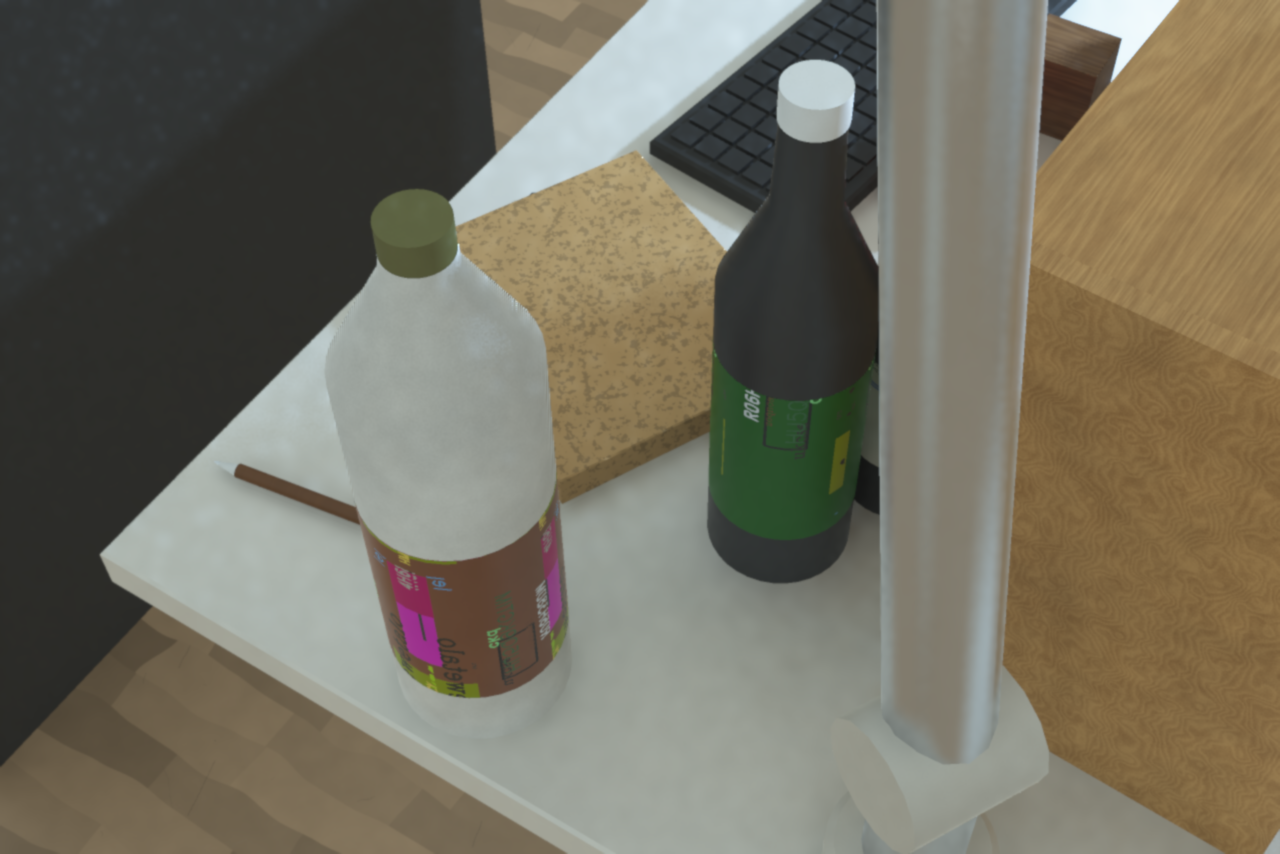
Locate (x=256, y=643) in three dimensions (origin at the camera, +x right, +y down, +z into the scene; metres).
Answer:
(-0.196, 0.110, 0.865)

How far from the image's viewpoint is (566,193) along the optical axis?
103.5 centimetres

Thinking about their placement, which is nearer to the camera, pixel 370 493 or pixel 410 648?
pixel 370 493

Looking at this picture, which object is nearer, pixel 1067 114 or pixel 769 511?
pixel 769 511

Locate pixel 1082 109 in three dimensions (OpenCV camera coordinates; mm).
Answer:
(277, -199, 1064)

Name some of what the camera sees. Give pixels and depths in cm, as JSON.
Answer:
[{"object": "bottle", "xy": [793, 349], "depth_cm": 73.8}, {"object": "pen", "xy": [292, 491], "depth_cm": 91.4}]

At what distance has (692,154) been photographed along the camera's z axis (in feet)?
3.50

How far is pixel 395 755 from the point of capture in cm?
152.9

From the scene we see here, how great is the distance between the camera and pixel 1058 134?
1.09m

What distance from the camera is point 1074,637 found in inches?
29.38

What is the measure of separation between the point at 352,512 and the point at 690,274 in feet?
0.80

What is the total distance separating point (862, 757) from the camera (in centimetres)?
67.1

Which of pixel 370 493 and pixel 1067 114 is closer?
pixel 370 493

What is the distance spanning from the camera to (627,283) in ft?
3.24

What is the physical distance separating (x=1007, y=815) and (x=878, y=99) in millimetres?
438

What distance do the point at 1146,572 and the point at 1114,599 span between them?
2.9cm

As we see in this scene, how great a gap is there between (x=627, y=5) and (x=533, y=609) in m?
1.56

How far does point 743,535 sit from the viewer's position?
86.0 cm
